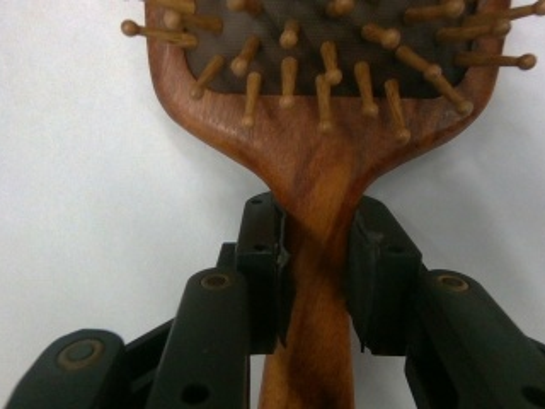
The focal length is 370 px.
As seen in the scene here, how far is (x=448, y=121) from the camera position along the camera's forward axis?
0.075 metres

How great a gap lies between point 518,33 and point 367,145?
62 mm

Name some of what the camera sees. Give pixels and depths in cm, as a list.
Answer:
- hairbrush (315,162): 7.7 cm

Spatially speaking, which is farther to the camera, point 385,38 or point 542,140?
point 542,140

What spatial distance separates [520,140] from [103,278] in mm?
126

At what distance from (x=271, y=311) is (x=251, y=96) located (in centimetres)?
4.1

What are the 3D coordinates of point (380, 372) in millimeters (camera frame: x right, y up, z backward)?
(33, -51, -111)

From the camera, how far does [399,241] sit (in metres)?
0.072

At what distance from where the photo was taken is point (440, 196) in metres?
0.106

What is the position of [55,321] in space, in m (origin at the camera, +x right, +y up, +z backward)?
(-0.065, -0.035, -0.111)

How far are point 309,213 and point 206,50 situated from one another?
0.126 ft

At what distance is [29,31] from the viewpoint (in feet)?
0.316

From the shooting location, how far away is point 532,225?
0.353 feet

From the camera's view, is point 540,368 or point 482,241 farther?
point 482,241

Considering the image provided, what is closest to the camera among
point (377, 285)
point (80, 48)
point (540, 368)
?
point (540, 368)

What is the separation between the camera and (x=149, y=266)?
0.355ft

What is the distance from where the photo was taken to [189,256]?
4.24 inches

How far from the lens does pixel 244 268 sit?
7.0 cm
